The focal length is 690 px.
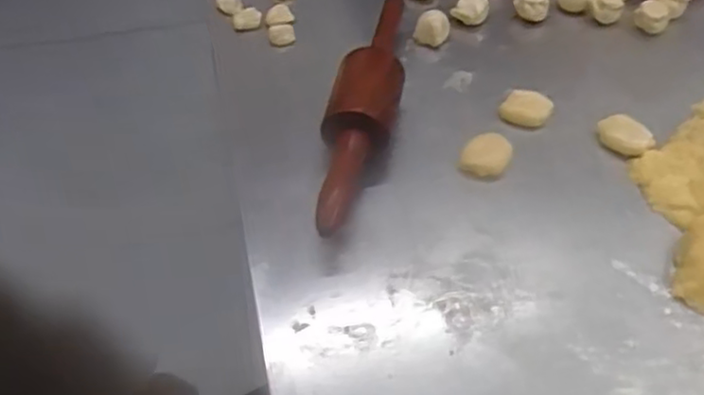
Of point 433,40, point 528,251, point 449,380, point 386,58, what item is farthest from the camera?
point 433,40

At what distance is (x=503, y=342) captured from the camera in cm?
49.2

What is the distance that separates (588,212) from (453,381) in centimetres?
19.3

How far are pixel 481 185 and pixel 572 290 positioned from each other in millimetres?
120

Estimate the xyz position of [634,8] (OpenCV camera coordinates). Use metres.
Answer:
(0.299, -0.201, 0.729)

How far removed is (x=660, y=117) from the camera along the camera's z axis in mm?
644

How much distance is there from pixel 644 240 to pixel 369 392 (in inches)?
9.82

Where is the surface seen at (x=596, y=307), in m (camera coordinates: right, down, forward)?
(0.181, 0.081, 0.507)

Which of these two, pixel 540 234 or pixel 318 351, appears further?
pixel 540 234

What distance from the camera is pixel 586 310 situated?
19.92 inches

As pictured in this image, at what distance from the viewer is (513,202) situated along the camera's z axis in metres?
0.574

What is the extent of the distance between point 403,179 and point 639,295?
0.678 ft

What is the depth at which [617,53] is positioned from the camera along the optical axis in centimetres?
70.0

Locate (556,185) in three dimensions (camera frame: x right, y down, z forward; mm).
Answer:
(175, -10, 586)

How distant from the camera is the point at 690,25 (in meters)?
0.730

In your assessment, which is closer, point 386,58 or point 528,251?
point 528,251

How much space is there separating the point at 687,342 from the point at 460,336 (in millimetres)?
161

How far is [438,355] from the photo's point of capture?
0.487m

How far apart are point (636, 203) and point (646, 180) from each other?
2.6 centimetres

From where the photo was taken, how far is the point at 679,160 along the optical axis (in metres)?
0.581

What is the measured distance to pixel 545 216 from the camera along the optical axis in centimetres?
56.5

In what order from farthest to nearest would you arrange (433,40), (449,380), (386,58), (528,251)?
(433,40)
(386,58)
(528,251)
(449,380)

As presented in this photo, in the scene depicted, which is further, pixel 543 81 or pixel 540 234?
pixel 543 81
